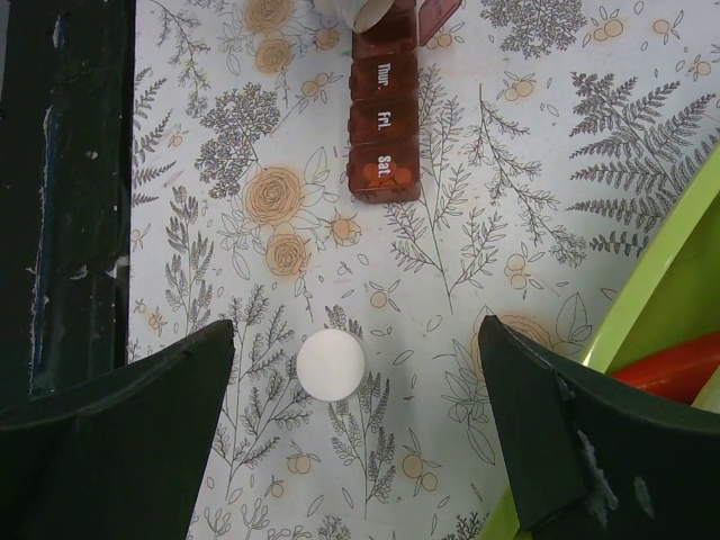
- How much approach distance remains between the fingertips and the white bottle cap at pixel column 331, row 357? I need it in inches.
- Approximately 1.5 in.
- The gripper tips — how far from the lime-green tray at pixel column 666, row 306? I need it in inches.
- 6.1 in, roughly.
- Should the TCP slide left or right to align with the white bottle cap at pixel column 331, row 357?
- It's left for the white bottle cap at pixel column 331, row 357.
